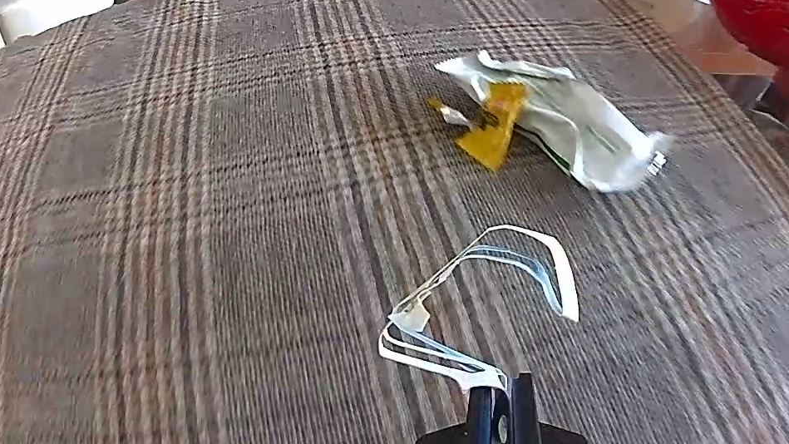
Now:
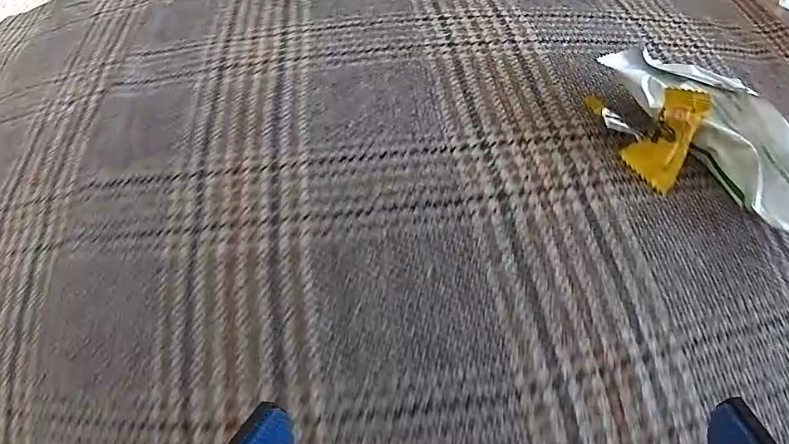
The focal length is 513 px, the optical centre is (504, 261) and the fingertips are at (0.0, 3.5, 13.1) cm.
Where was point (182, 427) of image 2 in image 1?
[115, 374]
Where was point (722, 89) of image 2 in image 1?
[547, 78]
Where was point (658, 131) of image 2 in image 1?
[484, 120]
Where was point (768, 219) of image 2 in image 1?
[587, 183]
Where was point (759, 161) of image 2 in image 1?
[579, 135]
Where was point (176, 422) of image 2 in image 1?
[111, 371]
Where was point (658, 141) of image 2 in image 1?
[486, 128]
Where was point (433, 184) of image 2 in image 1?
[301, 179]
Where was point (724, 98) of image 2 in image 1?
[548, 86]
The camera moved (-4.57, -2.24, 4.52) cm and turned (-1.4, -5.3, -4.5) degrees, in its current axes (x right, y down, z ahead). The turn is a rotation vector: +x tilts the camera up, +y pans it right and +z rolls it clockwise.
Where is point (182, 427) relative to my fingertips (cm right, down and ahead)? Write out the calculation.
Same point in image 1: (115, 374)
Lens distortion: too large to triangulate
Depth ≈ 13.3 cm
Right of the camera ≈ -10.2 cm
Down from the camera ≈ 5.3 cm
From the fingertips = (right, down, depth) - fingertips = (-10.2, 5.3, 13.3) - (0.0, 3.5, 13.1) = (-10.2, 1.8, 0.2) cm
If I closed now, would that point be between the fingertips? no
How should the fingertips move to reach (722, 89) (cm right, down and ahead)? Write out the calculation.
Same point in image 1: (547, 78)
Lens distortion: too large to triangulate
Depth ≈ 21.0 cm
Right of the camera ≈ 10.0 cm
Down from the camera ≈ -7.9 cm
From the fingertips = (right, down, depth) - fingertips = (10.0, -7.9, 21.0) - (0.0, 3.5, 13.1) = (10.0, -11.4, 7.9) cm
If I closed now, would that point be between the fingertips? no
